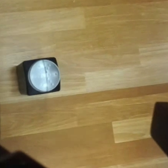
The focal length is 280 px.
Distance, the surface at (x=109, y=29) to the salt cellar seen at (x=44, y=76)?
0.126 m
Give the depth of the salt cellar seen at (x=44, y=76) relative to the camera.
0.273 m
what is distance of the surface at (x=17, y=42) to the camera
0.319 m
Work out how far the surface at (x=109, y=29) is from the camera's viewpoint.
0.360 m
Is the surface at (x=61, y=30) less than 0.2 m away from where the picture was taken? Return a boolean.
false
